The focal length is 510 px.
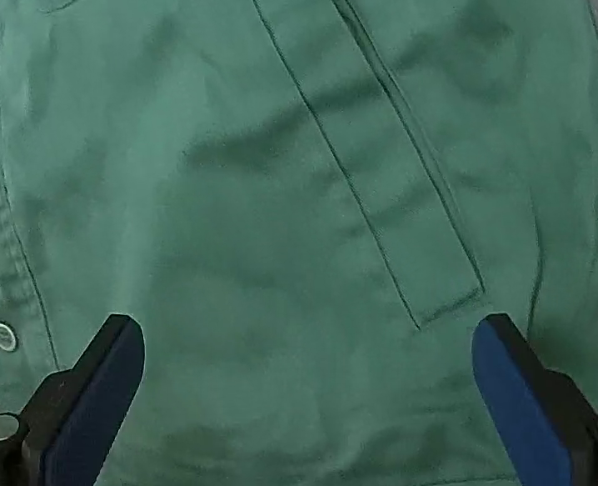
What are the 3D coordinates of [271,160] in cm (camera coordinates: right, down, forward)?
(-0.9, -2.5, 15.6)

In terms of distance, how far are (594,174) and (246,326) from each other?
0.376 feet

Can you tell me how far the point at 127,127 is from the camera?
0.179 metres

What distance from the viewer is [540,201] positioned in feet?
0.414

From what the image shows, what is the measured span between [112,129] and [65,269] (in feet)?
0.213

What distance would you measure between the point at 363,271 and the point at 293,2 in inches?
3.31

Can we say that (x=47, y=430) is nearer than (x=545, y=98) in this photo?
Yes

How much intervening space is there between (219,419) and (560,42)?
16.1 cm

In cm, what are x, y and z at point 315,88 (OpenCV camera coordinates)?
(0.5, -4.5, 14.7)

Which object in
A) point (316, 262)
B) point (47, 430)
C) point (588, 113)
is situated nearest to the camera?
point (47, 430)

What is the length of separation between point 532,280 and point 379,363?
0.051 metres

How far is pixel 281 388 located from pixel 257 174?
6.9 centimetres

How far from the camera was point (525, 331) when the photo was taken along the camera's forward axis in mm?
130

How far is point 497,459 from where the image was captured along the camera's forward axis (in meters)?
0.139

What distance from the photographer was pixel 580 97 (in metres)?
0.116

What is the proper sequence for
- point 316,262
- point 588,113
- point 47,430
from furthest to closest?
point 316,262, point 588,113, point 47,430

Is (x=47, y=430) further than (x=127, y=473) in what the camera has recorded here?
No

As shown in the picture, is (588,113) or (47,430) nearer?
(47,430)

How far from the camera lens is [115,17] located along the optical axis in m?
0.175

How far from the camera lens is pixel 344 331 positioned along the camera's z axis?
0.505ft

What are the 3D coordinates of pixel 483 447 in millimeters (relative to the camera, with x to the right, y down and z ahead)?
(55, 63, 140)

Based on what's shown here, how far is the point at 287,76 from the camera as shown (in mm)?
149

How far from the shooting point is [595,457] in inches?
2.73
